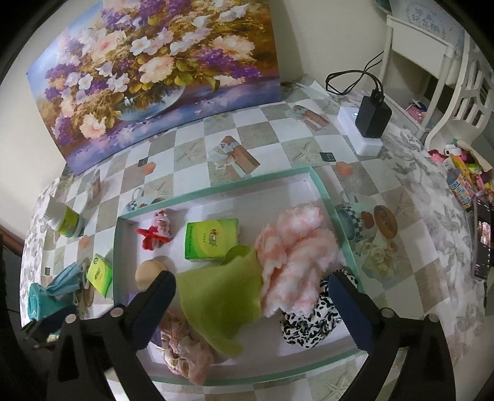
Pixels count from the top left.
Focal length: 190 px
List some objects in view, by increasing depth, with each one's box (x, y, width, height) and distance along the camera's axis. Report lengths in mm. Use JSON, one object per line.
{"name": "green cloth", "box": [176, 246, 86, 111], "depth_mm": 145}
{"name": "black and white scrunchie", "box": [280, 269, 77, 79], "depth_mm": 160}
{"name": "pink fluffy scrunchie", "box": [254, 204, 84, 113], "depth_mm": 169}
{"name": "green tissue pack", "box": [86, 254, 27, 43], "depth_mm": 211}
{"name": "green tissue pack", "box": [185, 218, 53, 43], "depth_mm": 212}
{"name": "beige round sponge", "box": [135, 259, 32, 32], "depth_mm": 213}
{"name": "black power adapter", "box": [355, 89, 37, 49], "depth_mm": 218}
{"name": "shallow white box", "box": [114, 167, 244, 219], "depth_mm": 253}
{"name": "white power strip", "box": [337, 107, 46, 50], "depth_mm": 290}

